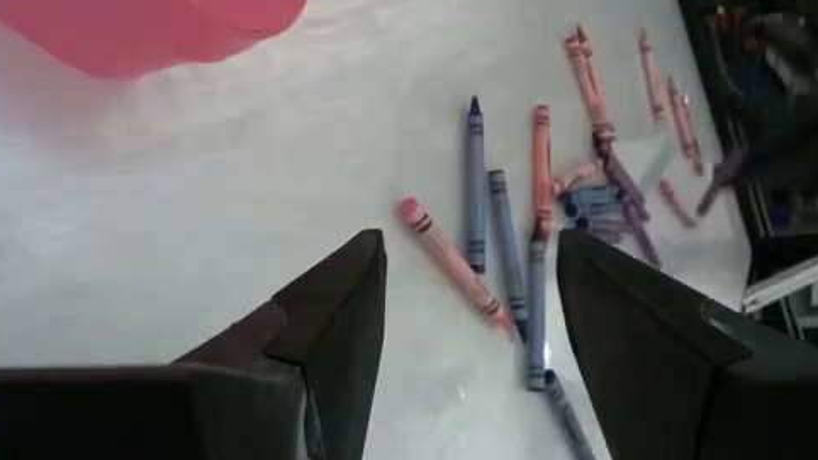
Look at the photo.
[request] Is it untrue that the red crayon at (413, 216) is not right of the dark blue crayon at (557, 396)?
[reply] no
[request] Which way should the wrist camera pan, left or right, to bring the dark blue crayon at (557, 396) to the middle of the image?
[reply] right
